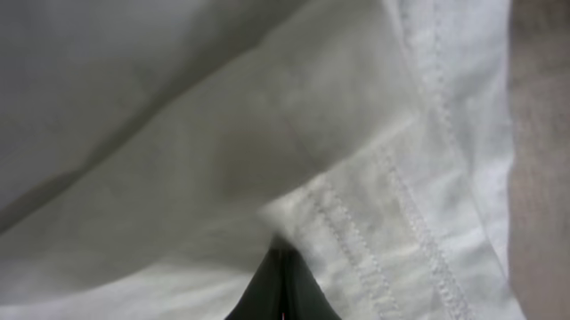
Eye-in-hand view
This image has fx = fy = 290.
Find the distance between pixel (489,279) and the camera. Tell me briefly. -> Looks like 9.7 centimeters.
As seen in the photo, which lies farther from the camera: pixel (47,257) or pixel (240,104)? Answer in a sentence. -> That would be pixel (47,257).
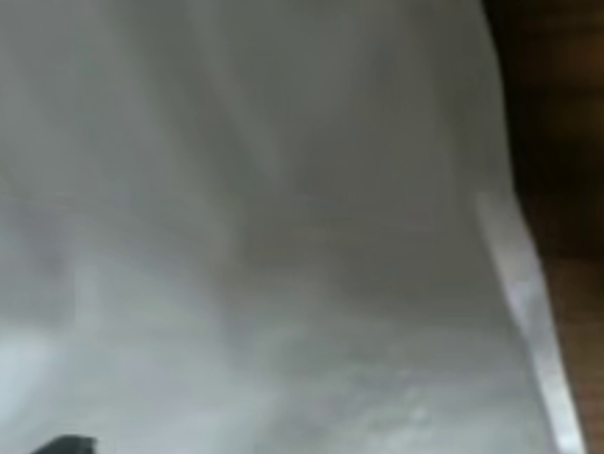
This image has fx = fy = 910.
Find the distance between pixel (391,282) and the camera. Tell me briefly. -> Looks like 12.5 centimeters.
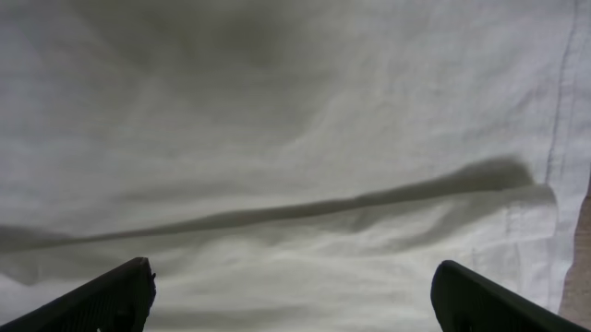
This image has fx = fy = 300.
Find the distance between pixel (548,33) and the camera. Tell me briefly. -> Looks like 14.3 centimeters.
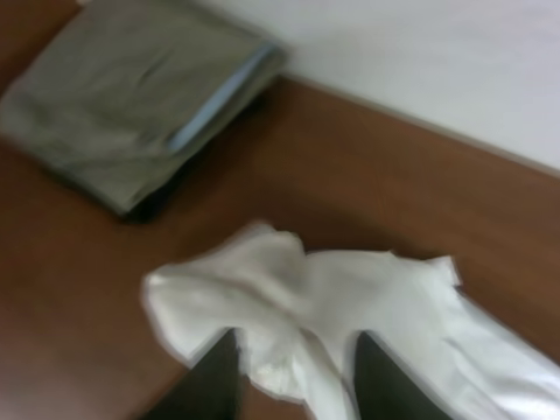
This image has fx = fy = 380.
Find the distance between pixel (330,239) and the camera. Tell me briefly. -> Looks like 38.0 centimeters.
